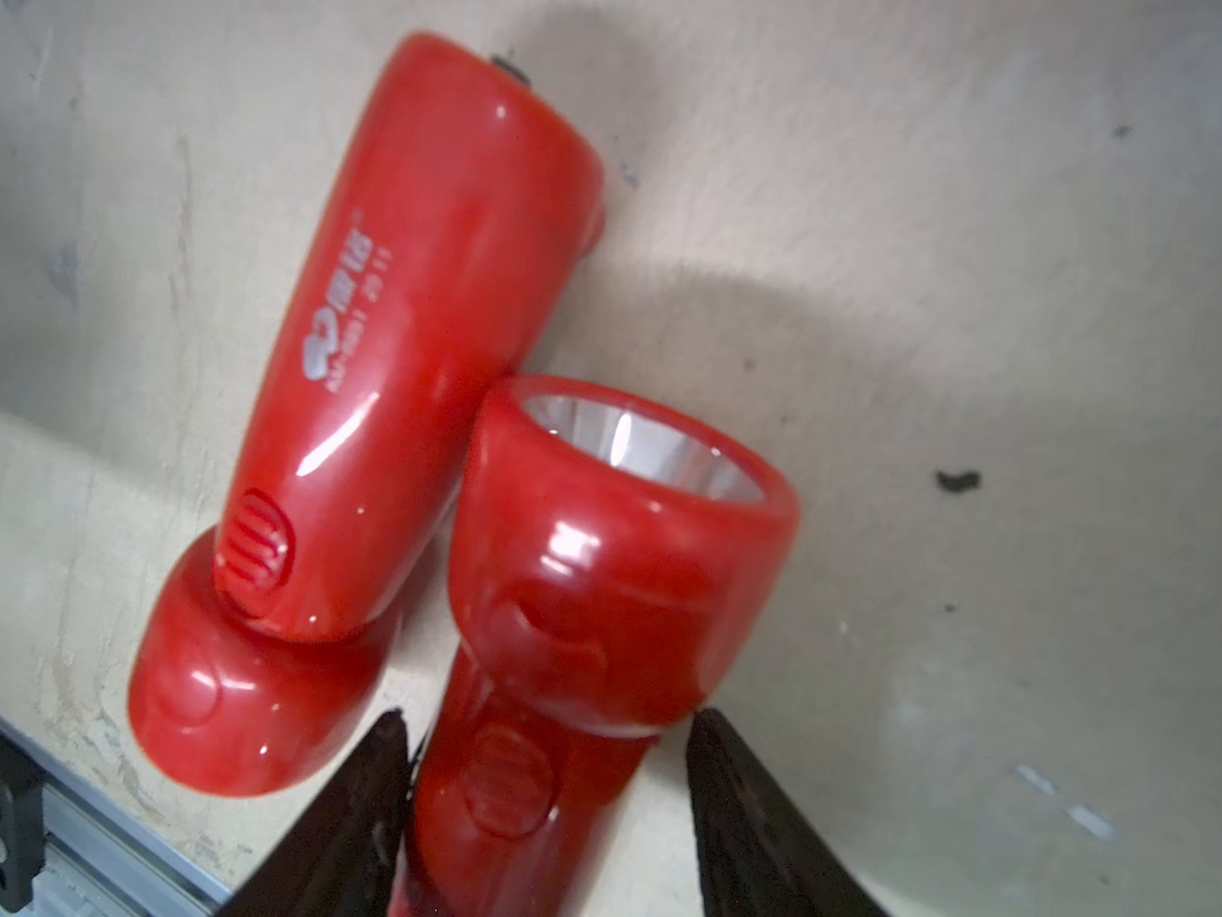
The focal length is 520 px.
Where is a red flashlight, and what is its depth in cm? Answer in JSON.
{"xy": [461, 224], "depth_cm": 6.7}
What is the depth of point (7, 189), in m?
0.153
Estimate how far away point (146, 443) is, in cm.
15.1
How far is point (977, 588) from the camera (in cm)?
8.3
